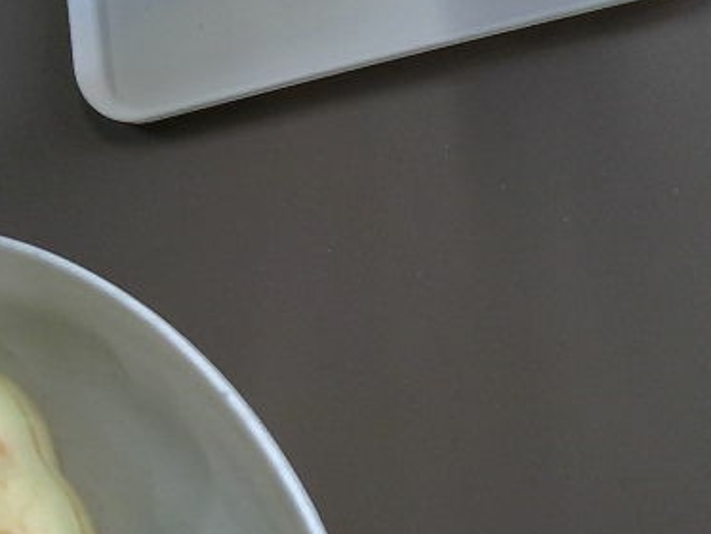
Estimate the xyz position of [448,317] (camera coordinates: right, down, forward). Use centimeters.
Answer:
(3.9, 2.1, 37.2)

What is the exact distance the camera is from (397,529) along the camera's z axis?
1.204 feet

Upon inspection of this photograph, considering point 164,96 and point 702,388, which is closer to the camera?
point 702,388

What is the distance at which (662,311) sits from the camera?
13.81 inches

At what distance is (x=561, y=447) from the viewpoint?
354 millimetres

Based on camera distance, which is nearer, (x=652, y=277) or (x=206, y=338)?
(x=652, y=277)

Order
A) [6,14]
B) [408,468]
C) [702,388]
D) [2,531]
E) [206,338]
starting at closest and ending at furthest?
1. [2,531]
2. [702,388]
3. [408,468]
4. [206,338]
5. [6,14]

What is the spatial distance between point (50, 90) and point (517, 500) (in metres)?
0.30

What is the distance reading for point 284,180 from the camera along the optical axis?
1.307 ft

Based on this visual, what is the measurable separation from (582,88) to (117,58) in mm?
219

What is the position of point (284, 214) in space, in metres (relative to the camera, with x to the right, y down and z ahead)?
(-0.032, -0.024, 0.396)

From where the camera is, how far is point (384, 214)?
0.38 metres

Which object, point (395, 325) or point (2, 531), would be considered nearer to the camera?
point (2, 531)

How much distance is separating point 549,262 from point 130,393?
0.753ft

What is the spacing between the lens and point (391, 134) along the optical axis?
0.39m

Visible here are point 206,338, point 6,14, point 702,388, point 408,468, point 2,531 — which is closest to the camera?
point 2,531

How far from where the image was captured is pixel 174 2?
42.2 cm

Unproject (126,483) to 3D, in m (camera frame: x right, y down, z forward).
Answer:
(-0.047, 0.045, 0.177)

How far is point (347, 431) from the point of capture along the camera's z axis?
377 mm

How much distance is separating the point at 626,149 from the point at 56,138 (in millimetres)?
267

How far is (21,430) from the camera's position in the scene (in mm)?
175

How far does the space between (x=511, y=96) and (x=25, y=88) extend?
0.24 m

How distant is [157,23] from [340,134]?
0.362 ft
